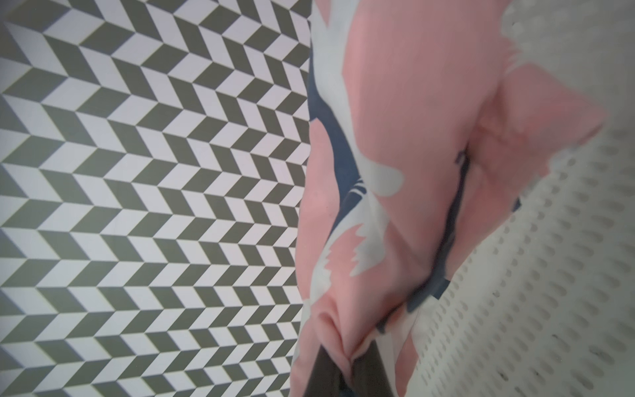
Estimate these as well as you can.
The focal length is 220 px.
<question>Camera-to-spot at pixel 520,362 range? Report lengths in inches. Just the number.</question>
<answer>6.4</answer>
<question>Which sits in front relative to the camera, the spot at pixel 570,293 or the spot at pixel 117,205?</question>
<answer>spot at pixel 570,293</answer>
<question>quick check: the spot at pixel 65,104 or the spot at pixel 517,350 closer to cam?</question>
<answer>spot at pixel 517,350</answer>
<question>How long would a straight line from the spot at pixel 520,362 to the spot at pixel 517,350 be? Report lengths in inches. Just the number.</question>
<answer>0.3</answer>
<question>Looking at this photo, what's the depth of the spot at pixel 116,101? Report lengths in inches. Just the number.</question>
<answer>8.1</answer>
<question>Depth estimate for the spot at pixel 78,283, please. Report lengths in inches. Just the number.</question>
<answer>9.0</answer>
